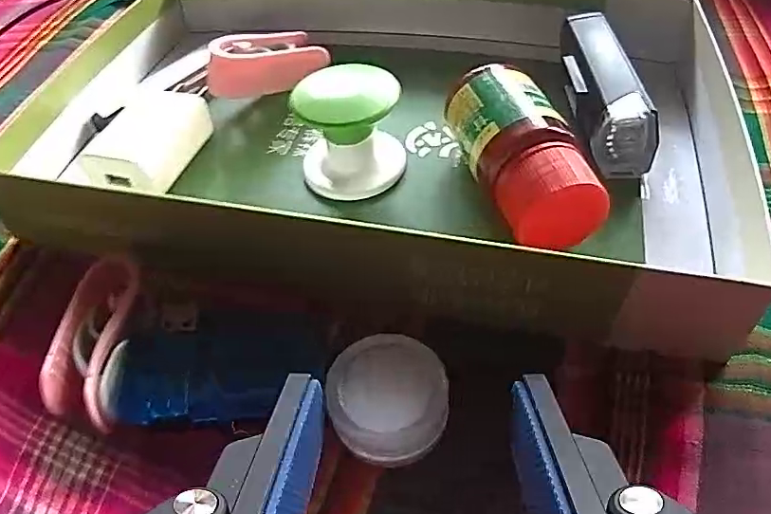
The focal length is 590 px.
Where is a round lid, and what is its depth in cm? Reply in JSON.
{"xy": [385, 385], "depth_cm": 12.5}
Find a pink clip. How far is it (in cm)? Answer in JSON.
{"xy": [248, 64], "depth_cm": 19.8}
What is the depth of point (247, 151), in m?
0.202
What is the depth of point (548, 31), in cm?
22.8
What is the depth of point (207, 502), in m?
0.077
